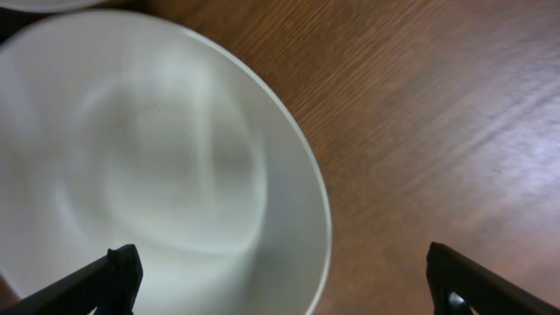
[request] How far off is the bowl @ (158, 160) from the hand's fingertips, in m? Leave out the unit.
[reply] 0.126
